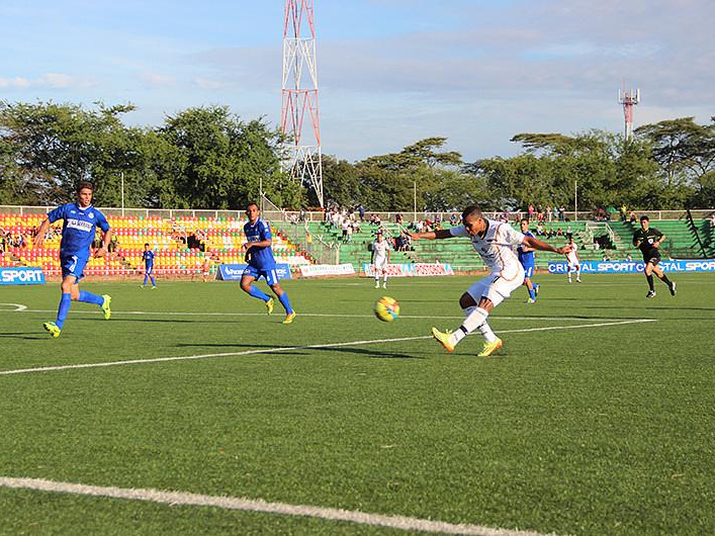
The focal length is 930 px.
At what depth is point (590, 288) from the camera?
102 feet

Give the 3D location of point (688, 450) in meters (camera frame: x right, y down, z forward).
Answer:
(1.95, 1.08, 5.47)

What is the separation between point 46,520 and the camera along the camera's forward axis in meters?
4.14

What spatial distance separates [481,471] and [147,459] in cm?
190

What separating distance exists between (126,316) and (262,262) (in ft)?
11.3

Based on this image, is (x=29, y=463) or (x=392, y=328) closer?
(x=29, y=463)

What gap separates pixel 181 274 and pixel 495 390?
4363 centimetres

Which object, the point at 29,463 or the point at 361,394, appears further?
the point at 361,394

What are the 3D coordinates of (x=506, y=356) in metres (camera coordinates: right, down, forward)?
(1.70, 1.01, 10.62)

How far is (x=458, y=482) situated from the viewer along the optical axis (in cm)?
474

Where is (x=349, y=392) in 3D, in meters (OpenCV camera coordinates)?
(-0.07, 1.05, 7.81)

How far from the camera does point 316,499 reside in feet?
14.6

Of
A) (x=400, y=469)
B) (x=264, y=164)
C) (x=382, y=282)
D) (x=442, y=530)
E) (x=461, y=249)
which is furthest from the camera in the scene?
(x=264, y=164)

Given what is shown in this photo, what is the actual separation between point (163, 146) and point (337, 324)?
58953 mm

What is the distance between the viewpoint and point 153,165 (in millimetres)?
72814

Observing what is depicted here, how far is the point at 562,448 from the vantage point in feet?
18.2

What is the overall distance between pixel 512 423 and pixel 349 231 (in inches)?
2079

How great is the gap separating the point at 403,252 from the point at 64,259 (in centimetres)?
4645

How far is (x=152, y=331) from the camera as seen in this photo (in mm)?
14839

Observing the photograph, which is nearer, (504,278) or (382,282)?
(504,278)

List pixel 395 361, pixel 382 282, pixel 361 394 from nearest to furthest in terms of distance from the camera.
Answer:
pixel 361 394 → pixel 395 361 → pixel 382 282

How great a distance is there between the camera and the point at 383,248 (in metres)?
36.7

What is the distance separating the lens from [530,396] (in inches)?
297
